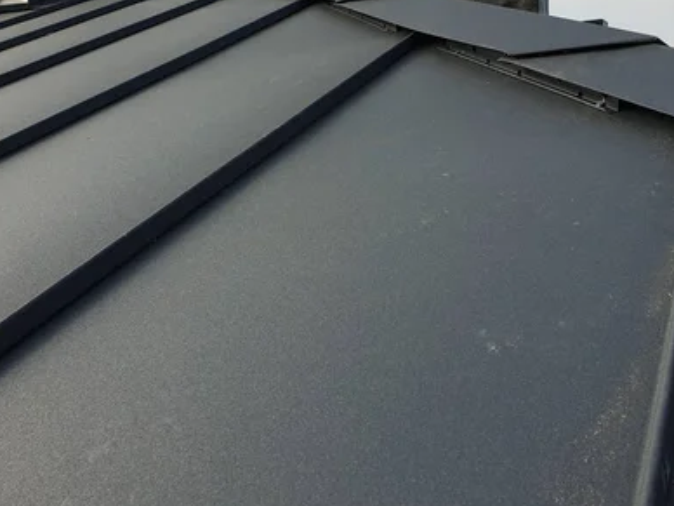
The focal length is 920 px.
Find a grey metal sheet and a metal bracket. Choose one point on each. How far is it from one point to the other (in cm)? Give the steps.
Grey metal sheet: pixel (492, 23), depth ≈ 171.1 cm
Metal bracket: pixel (532, 75), depth ≈ 153.7 cm
Gap across the image ≈ 12.1 cm
Depth gap = 171.1 − 153.7 = 17.4 cm
Distance = √(gap across the image² + depth gap²) = √(12.1² + 17.4²) = 21.2 cm
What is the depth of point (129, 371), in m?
1.092
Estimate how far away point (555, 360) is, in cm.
101.7
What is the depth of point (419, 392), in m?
1.010
